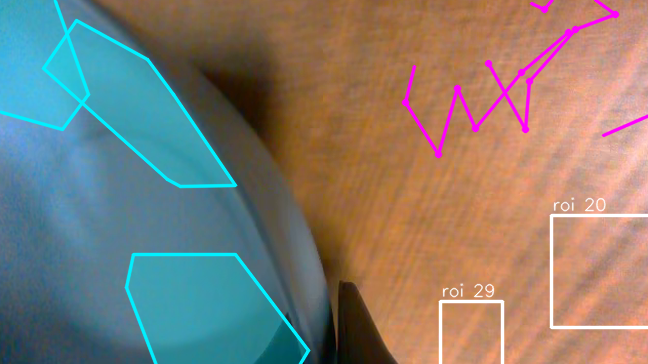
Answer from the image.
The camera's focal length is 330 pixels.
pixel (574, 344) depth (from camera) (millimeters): 92
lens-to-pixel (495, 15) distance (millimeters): 84
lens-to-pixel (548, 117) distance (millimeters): 84
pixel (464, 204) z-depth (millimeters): 94
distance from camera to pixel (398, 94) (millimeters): 95
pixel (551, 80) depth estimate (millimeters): 83
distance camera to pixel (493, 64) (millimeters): 86
